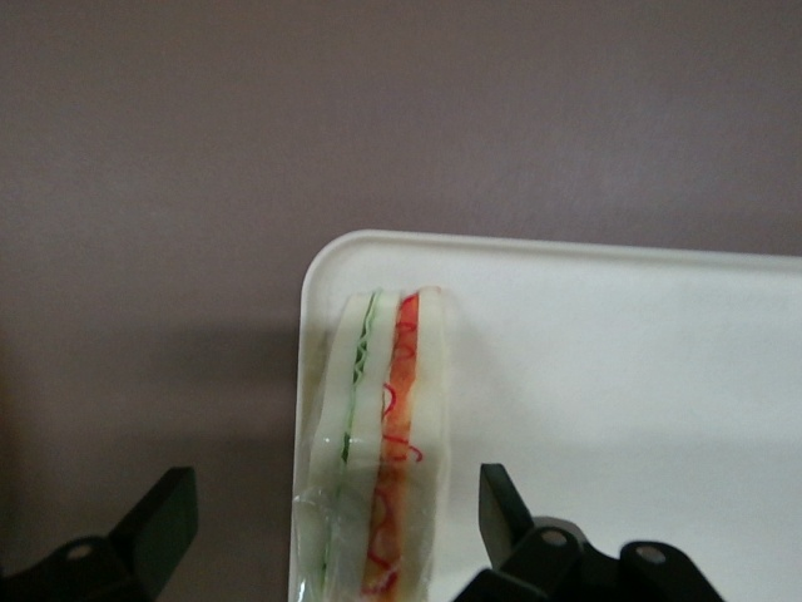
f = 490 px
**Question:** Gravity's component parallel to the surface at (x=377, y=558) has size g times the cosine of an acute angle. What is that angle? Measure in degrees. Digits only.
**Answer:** 72

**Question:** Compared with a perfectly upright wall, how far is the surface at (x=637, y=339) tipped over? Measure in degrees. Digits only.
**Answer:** 90

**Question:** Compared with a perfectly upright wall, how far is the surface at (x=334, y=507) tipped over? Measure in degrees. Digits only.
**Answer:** 67

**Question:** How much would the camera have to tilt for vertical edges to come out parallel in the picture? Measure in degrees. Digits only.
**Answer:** 83

